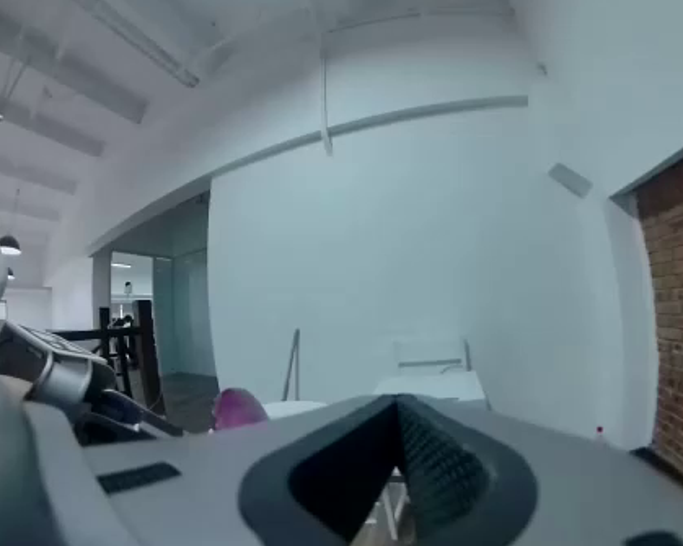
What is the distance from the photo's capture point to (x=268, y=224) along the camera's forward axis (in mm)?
1570

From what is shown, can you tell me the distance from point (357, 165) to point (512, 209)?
887 mm

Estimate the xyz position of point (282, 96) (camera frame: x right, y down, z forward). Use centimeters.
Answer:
(-47.6, -125.5, 159.2)

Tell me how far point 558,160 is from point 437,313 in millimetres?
976

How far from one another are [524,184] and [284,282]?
1.44 metres

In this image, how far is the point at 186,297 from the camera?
363.4cm

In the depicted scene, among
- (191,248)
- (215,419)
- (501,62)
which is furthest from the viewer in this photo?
(191,248)

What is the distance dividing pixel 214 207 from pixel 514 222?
1.98 metres

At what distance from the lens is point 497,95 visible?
102.1 centimetres

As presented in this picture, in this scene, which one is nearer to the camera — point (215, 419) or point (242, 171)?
point (215, 419)

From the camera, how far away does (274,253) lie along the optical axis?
5.013 ft

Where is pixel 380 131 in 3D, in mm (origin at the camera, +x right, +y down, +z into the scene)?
(201, -840, 1325)

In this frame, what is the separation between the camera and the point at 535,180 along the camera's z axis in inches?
37.88

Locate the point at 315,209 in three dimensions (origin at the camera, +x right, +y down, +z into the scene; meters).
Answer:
(-0.159, -0.369, 1.440)

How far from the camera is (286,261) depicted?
1.49 m

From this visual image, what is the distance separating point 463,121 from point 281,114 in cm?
120.8

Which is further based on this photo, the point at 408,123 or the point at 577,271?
the point at 408,123

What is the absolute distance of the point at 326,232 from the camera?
54.95 inches

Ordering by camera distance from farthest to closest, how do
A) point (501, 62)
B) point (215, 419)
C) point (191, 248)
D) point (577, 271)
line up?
1. point (191, 248)
2. point (501, 62)
3. point (577, 271)
4. point (215, 419)

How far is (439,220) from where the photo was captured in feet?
3.78

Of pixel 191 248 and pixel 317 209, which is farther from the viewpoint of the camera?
pixel 191 248

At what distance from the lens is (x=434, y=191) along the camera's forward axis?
3.846 ft

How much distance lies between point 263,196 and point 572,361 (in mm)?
2035
